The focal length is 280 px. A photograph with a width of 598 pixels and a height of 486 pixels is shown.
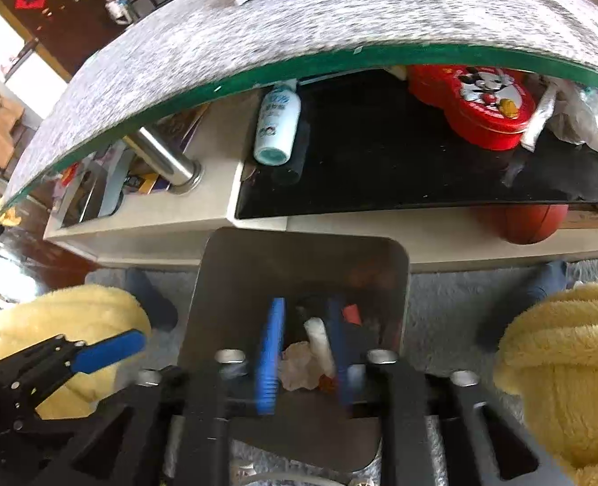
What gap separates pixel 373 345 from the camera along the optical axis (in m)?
0.087

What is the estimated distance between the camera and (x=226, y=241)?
261 millimetres

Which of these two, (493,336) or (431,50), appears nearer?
(431,50)

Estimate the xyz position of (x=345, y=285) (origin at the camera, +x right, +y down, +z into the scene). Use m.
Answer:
(0.036, 0.034, 0.213)

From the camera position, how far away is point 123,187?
36.1 centimetres

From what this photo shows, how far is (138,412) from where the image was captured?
0.052 metres

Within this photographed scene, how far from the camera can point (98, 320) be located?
1.084 ft

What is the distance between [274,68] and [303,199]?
0.591 ft

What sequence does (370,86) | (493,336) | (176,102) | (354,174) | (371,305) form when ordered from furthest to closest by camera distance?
(493,336), (370,86), (354,174), (371,305), (176,102)

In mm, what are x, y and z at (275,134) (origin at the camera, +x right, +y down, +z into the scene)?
(-25, -113, 270)

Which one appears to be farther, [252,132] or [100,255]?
[100,255]

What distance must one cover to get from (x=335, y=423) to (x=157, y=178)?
0.357 metres

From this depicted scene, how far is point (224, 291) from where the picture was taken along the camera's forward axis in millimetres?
245

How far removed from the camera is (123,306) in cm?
38.9

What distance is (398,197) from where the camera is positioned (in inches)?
9.60

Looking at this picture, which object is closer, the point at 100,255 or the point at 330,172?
the point at 330,172

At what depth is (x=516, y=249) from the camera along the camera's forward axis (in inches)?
12.13

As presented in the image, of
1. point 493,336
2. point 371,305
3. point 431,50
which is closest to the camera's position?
point 431,50

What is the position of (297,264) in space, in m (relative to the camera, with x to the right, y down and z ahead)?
(-0.001, 0.018, 0.232)

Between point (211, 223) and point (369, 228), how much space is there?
0.692 ft

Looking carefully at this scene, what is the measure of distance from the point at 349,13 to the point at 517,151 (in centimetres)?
24.8

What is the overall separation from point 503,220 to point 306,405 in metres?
0.351

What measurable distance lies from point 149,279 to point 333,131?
53.6 cm
